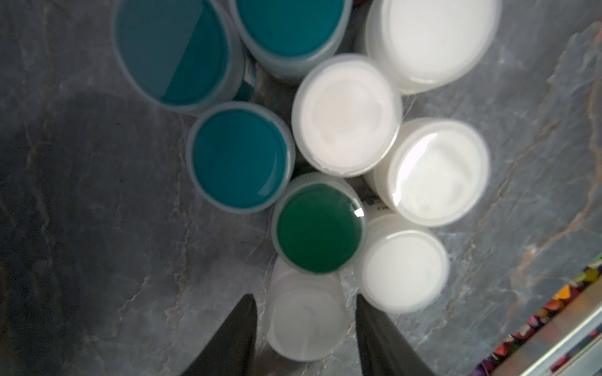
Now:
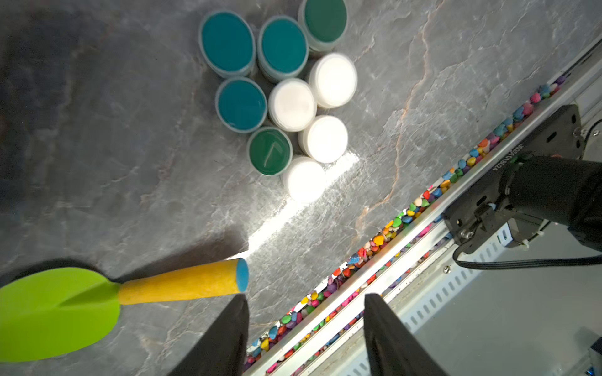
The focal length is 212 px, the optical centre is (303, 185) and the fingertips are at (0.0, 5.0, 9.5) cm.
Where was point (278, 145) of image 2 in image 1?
[333, 215]
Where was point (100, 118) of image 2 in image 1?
[85, 229]
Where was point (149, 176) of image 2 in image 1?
[165, 285]
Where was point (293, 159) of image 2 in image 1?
[368, 226]
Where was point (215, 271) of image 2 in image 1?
out of view
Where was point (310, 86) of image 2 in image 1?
[372, 60]
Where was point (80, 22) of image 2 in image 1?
[18, 112]
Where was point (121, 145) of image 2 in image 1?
[120, 255]
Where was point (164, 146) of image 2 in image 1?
[169, 241]
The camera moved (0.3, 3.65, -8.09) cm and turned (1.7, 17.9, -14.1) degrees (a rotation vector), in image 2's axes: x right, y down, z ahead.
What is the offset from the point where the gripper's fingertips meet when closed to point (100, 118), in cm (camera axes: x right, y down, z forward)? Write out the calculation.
In image 1: (85, 229)
Lens distortion: small
Without the rotation = (85, 229) rotated by (-1.7, -17.9, 14.1) degrees = (-137, 165)
Disparity in x = -137 - 100 = -237 px
Pixels from centre = -137 - 303 = -440 px
Depth = (focal length · move right - pixels from centre · move ahead) / disparity = (212 · 0.3 - (-440) · (-8.09)) / (-237) = (63.6 - 3559.6) / (-237) = -3496 / (-237) = 14.8 cm
Right of the camera ≈ -14.3 cm
Down from the camera ≈ -4.4 cm
Offset = (right, down, depth) - fingertips = (-14.3, -4.4, 14.8) - (0.0, 5.0, 9.5) = (-14.3, -9.4, 5.3) cm
If I closed now, would that point be between the fingertips? no
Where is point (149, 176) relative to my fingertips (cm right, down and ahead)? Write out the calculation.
In image 1: (165, 285)
Lens distortion: small
Without the rotation = (165, 285) rotated by (-1.7, -17.9, 14.1) degrees = (5, 270)
Disparity in x = 5 - 149 = -144 px
Pixels from centre = 5 - 303 = -298 px
Depth = (focal length · move right - pixels from centre · move ahead) / disparity = (212 · 0.3 - (-298) · (-8.09)) / (-144) = (63.6 - 2410.82) / (-144) = -2347.22 / (-144) = 16.3 cm
Right of the camera = (x - centre x) · depth / focal length = (149 - 303) · 16.3 / 212 = -11.8 cm
Down from the camera = (y - centre y) · depth / focal length = (176 - 185) · 16.3 / 212 = -0.7 cm
Offset = (right, down, depth) - fingertips = (-11.8, -0.7, 16.3) - (0.0, 5.0, 9.5) = (-11.8, -5.7, 6.8) cm
If I closed now, would that point be between the fingertips? no
